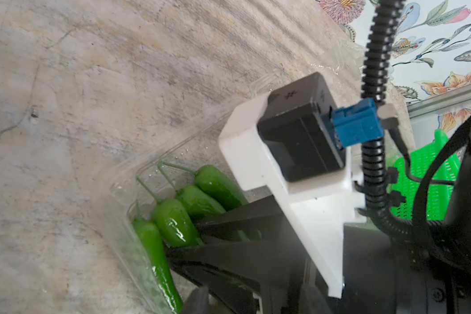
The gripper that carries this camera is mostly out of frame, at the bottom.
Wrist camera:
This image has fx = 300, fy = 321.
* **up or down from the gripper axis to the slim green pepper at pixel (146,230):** Down.
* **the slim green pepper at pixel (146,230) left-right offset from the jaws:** 0.066 m to the left.
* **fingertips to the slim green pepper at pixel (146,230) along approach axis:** 0.075 m.
